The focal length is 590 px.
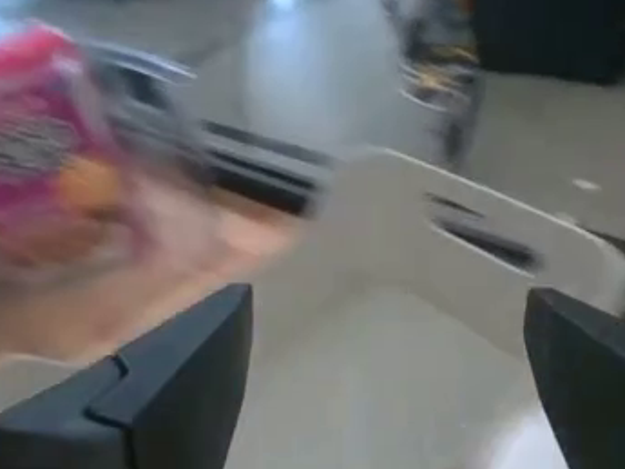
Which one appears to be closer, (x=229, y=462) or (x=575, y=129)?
(x=229, y=462)

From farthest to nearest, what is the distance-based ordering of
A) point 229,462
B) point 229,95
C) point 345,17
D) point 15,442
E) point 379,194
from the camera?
point 345,17, point 229,95, point 379,194, point 229,462, point 15,442

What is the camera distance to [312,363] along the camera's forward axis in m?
0.282

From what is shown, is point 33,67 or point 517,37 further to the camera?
point 517,37

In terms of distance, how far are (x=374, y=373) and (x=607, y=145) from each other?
73.26 inches

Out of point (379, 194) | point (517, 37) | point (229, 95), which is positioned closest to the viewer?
point (379, 194)

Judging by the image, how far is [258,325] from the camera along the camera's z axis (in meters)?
0.277

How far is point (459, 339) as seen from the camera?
27.2 centimetres

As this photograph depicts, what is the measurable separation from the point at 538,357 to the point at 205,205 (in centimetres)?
27.9

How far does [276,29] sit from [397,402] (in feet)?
10.766

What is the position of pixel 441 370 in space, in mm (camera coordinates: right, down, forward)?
(58, 60, 263)

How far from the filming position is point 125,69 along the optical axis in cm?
37.2

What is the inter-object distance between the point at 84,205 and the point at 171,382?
29.2 centimetres

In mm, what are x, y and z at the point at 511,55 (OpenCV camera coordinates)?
(792, -710, 2253)

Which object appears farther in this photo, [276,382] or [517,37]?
[517,37]

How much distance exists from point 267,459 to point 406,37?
2.754m

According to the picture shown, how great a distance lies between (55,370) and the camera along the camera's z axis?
0.219m

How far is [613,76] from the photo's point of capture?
2.105 m

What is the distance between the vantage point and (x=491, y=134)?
2.017 metres

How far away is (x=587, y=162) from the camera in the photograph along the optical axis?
179.4cm

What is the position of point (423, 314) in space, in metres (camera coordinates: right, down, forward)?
(0.055, 0.039, 0.288)

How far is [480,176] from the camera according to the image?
184.2 centimetres
